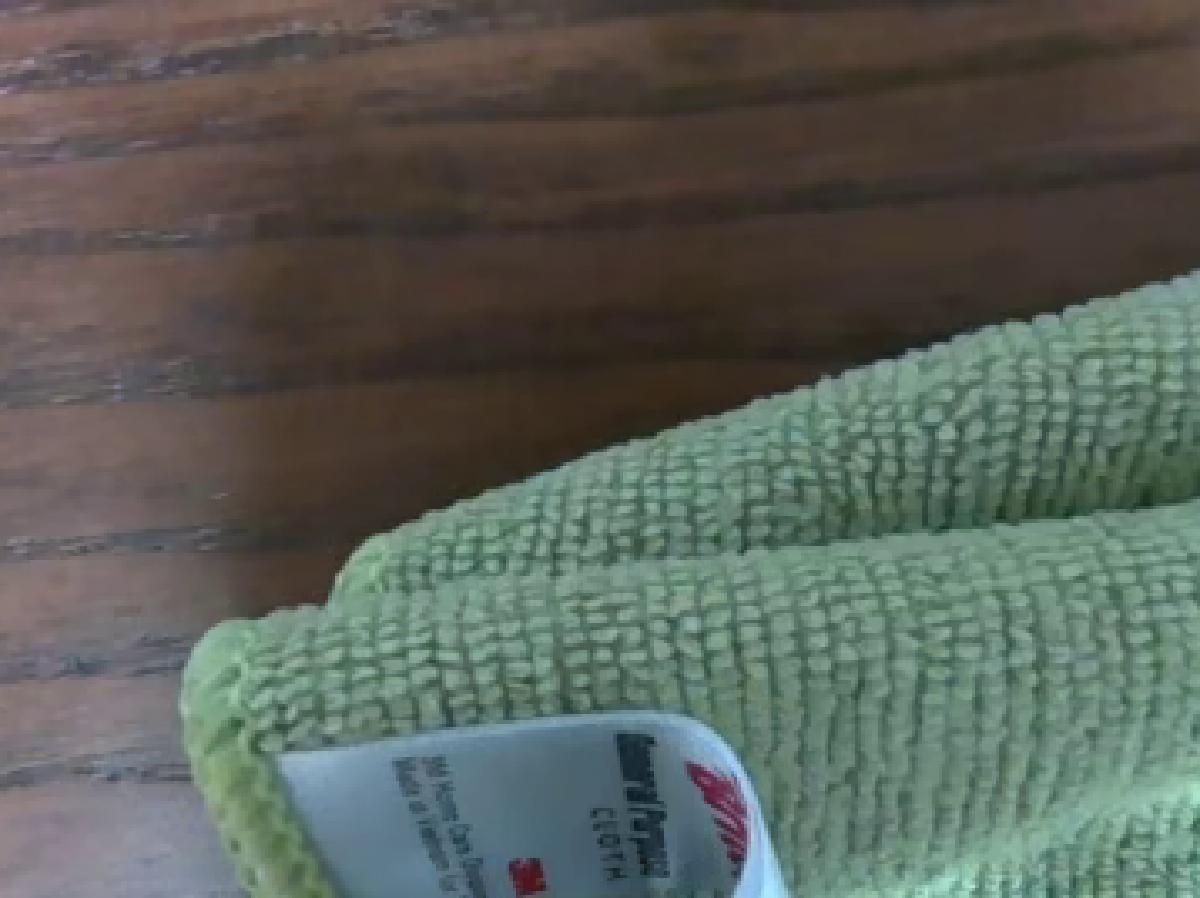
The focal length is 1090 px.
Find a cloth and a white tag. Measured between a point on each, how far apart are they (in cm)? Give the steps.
Cloth: at (1174, 608), depth: about 7.8 cm
White tag: at (497, 822), depth: about 8.1 cm
Difference in the image plane: about 5.1 cm
Depth difference = 8.1 - 7.8 = 0.3 cm
Total distance = sqrt(difference in the image plane^2 + depth difference^2) = sqrt(5.1^2 + 0.3^2) = 5.1 cm
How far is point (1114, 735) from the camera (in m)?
0.079
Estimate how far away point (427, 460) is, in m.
0.090
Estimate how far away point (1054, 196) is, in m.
0.087
